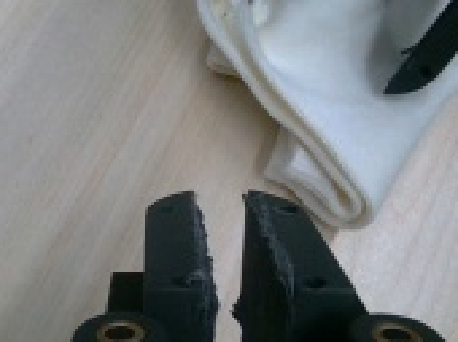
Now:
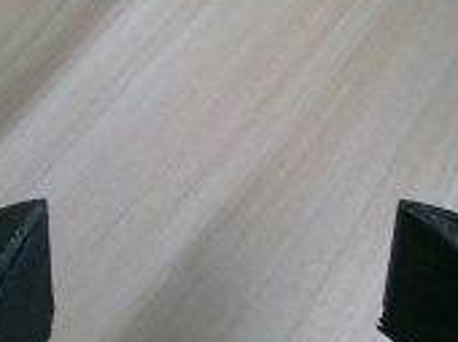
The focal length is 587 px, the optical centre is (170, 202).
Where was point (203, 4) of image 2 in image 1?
out of view
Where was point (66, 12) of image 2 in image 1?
out of view
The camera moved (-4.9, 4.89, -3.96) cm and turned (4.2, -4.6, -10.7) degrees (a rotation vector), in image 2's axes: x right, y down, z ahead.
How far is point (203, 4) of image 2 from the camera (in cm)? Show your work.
In image 1: out of view, so can't triangulate
Depth ≈ 20.3 cm
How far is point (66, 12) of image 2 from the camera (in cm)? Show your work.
In image 1: out of view, so can't triangulate
Depth ≈ 19.4 cm
